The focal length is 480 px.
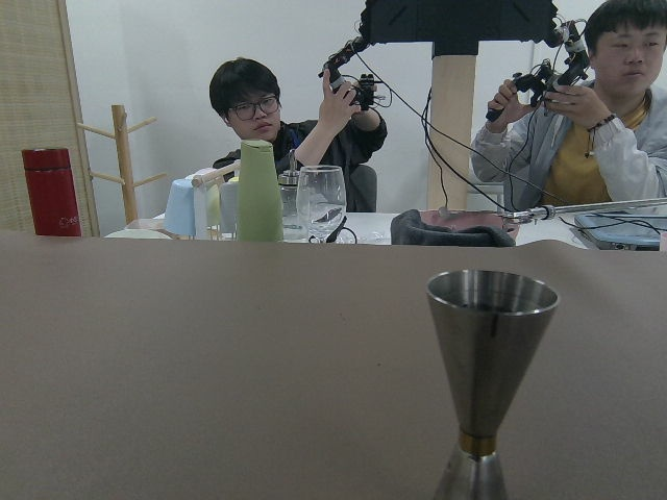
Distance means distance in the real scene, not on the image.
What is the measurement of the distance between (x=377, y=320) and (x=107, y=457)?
236mm

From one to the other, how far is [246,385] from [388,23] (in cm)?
102.9

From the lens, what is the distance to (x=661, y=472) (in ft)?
0.82

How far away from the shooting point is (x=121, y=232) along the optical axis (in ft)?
2.89

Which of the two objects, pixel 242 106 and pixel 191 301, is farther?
pixel 242 106

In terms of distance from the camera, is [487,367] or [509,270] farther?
[509,270]

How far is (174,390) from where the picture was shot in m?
0.33

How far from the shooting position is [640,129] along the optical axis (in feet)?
4.24

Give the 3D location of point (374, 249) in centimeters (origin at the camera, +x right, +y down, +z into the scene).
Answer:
(5.3, -0.4, 63.2)

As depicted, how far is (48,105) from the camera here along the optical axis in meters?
1.62

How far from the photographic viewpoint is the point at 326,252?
0.62 meters

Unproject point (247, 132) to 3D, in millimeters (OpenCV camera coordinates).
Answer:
(-255, -353, 1426)

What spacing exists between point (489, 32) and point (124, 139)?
836 mm

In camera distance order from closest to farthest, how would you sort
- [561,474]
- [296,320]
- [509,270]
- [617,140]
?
[561,474] < [296,320] < [509,270] < [617,140]

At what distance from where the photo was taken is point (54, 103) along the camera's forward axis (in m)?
1.65

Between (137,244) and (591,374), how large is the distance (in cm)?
56.6

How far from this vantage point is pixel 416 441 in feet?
0.90

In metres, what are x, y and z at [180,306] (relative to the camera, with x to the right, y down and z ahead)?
(-0.145, 0.051, 0.459)

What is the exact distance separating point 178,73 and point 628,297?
245.2cm

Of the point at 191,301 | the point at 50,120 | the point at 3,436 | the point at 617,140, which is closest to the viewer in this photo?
the point at 3,436

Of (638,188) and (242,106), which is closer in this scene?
(638,188)

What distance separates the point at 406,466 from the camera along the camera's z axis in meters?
0.26

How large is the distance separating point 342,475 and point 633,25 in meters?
1.30
